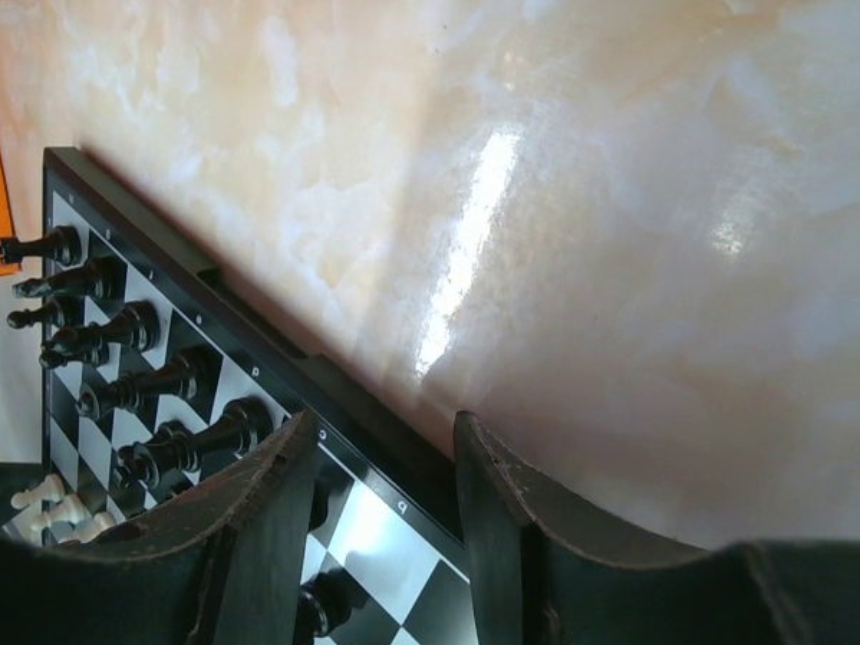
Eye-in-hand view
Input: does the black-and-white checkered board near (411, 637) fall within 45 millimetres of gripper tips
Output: No.
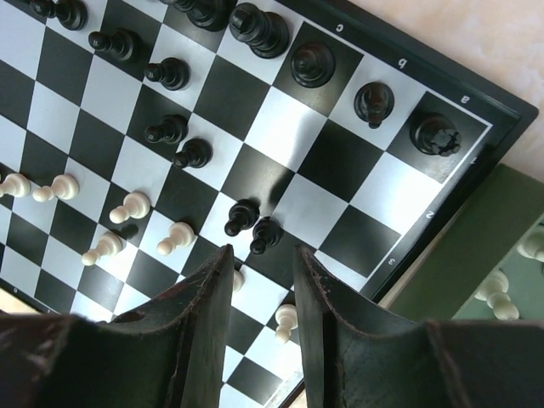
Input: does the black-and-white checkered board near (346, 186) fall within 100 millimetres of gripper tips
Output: Yes.
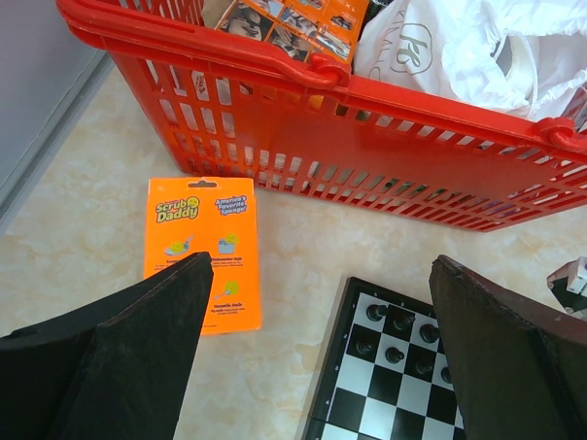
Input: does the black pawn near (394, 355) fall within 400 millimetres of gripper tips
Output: Yes.
